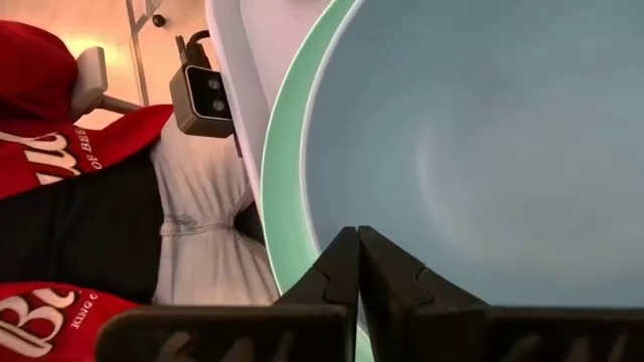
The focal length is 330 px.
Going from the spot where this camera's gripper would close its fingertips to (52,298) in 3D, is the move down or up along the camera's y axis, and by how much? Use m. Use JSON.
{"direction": "down", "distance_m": 0.149}

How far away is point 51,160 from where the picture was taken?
54.2 centimetres

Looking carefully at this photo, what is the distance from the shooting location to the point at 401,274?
7.1cm

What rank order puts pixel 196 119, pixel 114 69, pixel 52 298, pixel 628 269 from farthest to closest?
pixel 114 69 → pixel 52 298 → pixel 196 119 → pixel 628 269

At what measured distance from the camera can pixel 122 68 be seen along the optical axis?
2.221 meters

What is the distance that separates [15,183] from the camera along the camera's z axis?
49.3cm

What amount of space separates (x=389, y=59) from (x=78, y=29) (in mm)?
3471

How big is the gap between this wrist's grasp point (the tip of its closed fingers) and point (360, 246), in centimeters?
2.0

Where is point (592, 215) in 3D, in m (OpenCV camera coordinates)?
(0.104, 0.013, 0.125)

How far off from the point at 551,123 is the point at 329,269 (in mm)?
119

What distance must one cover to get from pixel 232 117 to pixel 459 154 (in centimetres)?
16.7

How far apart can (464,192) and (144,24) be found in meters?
2.419

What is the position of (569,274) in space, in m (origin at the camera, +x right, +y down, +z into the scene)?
(0.096, 0.036, 0.126)

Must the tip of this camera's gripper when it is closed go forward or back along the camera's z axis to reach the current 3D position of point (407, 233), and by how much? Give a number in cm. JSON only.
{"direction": "forward", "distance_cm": 3.2}

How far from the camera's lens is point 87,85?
643mm

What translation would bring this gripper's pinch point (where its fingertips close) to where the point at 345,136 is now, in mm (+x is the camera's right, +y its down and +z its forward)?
(-2, -37, 19)

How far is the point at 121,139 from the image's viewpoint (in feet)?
2.104

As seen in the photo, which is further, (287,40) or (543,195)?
(287,40)

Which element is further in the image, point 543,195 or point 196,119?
point 196,119

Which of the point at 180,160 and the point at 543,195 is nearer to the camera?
the point at 543,195

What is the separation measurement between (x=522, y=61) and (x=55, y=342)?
62.7 cm

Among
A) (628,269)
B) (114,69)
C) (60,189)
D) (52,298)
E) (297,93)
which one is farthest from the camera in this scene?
(114,69)

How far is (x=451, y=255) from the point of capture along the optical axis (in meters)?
0.141

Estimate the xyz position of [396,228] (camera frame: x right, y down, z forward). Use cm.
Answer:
(3.2, 2.0, 14.1)

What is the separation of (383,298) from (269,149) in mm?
139

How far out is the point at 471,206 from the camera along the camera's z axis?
14.4 cm

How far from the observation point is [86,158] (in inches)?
22.78
